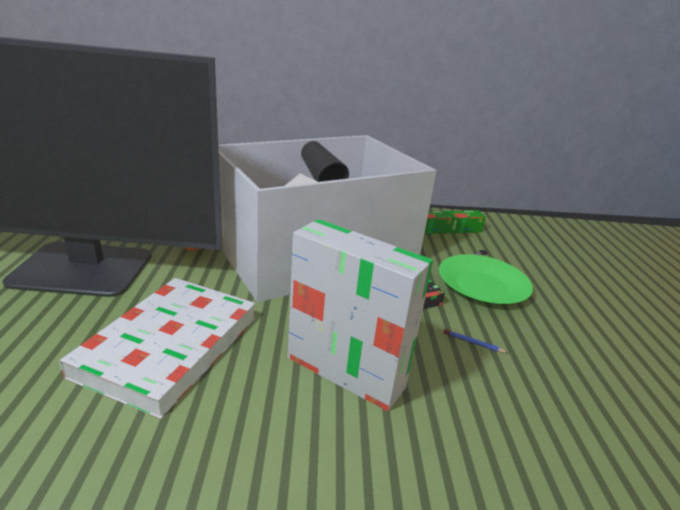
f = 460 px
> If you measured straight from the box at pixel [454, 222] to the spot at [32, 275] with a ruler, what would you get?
92.5 centimeters
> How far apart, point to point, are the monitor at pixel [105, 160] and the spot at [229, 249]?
28.3 centimeters
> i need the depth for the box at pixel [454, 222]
118.3 centimeters
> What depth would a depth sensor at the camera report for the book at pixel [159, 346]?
68.6 centimeters
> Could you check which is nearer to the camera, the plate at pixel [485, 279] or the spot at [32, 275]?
The spot at [32, 275]
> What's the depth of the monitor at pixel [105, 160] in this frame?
79.3 centimeters
